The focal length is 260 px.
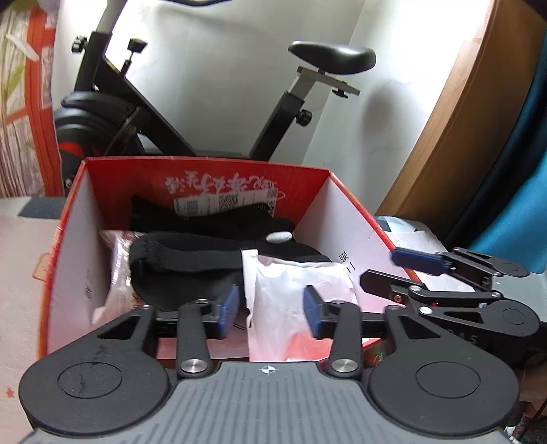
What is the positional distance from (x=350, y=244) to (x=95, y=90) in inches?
28.38

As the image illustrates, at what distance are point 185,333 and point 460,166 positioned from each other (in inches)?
27.87

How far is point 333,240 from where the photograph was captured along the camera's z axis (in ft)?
1.006

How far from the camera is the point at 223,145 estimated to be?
1.005 meters

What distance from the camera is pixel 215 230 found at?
0.286 meters

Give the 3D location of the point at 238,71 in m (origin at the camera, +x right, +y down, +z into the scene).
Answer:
(-0.126, -0.606, 0.829)

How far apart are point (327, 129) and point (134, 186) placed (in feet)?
2.750

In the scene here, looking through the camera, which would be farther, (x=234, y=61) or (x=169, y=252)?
(x=234, y=61)

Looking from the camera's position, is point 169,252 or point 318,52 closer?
point 169,252

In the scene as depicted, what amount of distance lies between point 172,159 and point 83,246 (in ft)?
0.395

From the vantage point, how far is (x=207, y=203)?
0.936 feet

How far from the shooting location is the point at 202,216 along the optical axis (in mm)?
291

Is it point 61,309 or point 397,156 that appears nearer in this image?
point 61,309

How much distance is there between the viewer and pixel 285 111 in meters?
0.657

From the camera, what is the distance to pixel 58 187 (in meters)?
0.487

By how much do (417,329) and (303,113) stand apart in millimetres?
718

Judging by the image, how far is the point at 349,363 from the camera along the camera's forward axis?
6.2cm

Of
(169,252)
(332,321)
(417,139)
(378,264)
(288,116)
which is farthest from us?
(288,116)

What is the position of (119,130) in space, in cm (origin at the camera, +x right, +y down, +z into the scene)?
(-41.0, -27.2, 56.5)

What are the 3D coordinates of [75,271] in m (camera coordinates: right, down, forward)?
(-0.146, 0.029, 0.149)

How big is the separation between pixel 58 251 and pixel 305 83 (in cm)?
68.9

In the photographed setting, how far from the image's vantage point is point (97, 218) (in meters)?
0.226

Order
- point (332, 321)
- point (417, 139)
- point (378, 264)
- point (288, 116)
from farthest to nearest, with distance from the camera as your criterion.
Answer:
1. point (288, 116)
2. point (417, 139)
3. point (378, 264)
4. point (332, 321)
